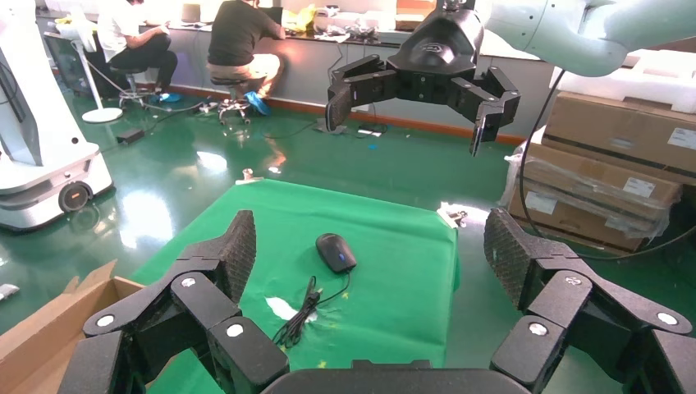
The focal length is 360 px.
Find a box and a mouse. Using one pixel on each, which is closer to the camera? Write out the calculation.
Box: at (631, 135), depth ~ 159.5 cm
Mouse: at (336, 254), depth ~ 71.3 cm
Compare the depths: 71.3 < 159.5
Answer: mouse
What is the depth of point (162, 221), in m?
2.10
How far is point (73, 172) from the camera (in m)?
2.09
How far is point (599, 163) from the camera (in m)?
1.68
